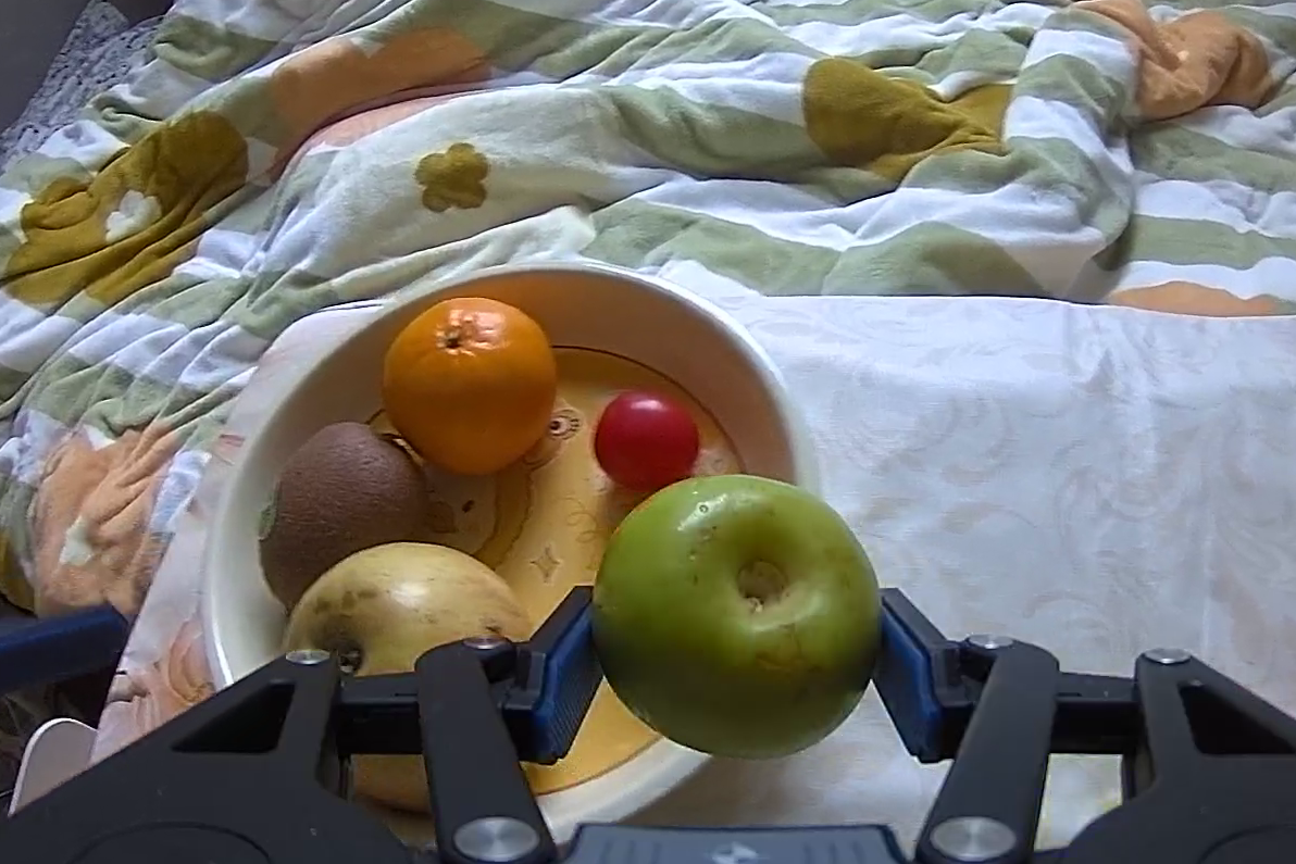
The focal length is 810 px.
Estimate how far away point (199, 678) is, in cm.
22.8
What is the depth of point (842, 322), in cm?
29.9
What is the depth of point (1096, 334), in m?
0.285
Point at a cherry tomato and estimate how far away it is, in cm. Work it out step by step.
Pixel: (645, 438)
Edges: (599, 419), (694, 467)
Span in pixels = √((694 − 599)² + (467 − 419)²) = 106 px
Actual span ≈ 3.1 cm
Depth = focal length × actual span ÷ span in pixels = 810 × 3.1 ÷ 106 = 23.7 cm
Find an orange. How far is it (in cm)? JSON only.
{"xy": [470, 375], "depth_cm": 23.1}
